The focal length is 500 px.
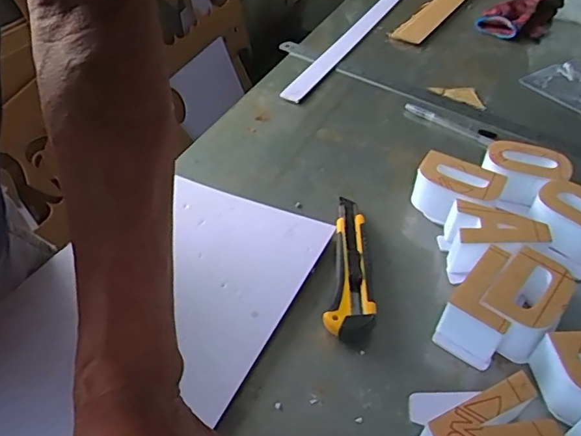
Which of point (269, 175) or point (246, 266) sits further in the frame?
point (269, 175)

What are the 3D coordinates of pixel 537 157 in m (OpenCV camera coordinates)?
(0.266, -0.065, 0.541)

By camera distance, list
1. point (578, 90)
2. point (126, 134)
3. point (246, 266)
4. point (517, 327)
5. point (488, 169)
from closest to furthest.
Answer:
point (126, 134), point (517, 327), point (246, 266), point (488, 169), point (578, 90)

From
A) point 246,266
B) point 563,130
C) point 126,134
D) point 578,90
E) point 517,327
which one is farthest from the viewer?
point 578,90

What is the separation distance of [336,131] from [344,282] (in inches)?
10.13

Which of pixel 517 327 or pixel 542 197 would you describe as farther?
pixel 542 197

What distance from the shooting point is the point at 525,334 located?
0.391m

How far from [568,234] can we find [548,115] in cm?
24.0

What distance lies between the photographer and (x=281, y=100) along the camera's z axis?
26.93 inches

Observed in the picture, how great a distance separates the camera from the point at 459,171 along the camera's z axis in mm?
512

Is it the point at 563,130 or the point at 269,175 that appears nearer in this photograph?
the point at 269,175

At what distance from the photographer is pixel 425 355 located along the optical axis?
1.353 ft

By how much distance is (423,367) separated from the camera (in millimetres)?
404

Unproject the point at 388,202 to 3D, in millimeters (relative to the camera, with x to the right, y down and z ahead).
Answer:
(105, -16, 535)

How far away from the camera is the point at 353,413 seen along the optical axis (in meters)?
0.375

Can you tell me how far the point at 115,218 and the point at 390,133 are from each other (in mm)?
451

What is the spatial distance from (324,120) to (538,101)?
0.292 meters

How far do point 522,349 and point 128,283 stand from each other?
0.316 metres

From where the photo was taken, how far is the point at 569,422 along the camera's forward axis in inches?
14.37

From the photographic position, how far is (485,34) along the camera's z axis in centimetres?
86.8

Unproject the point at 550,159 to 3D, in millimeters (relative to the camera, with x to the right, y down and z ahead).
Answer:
(278, -62, 536)

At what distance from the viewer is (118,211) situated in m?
0.272

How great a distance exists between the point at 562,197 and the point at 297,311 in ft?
0.968
